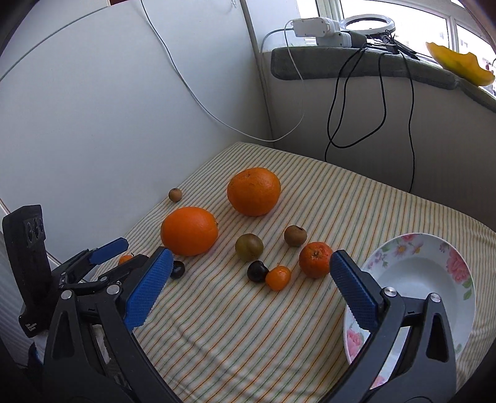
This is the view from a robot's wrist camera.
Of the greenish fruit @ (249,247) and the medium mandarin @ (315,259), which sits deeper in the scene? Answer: greenish fruit
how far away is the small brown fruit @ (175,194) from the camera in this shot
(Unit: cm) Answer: 32.5
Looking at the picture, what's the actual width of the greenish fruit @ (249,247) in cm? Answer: 3.3
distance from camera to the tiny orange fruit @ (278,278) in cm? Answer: 18.0
